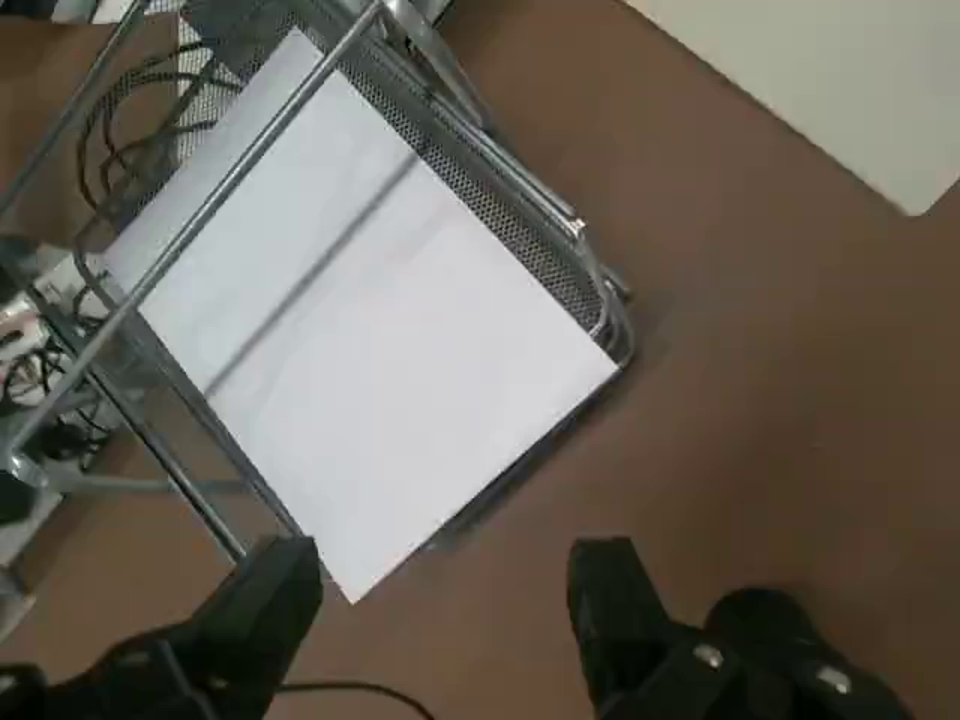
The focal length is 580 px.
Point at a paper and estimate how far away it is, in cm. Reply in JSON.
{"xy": [381, 390], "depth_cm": 34.9}
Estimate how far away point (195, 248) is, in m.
0.384
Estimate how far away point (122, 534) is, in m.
0.594
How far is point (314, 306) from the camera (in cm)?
36.0
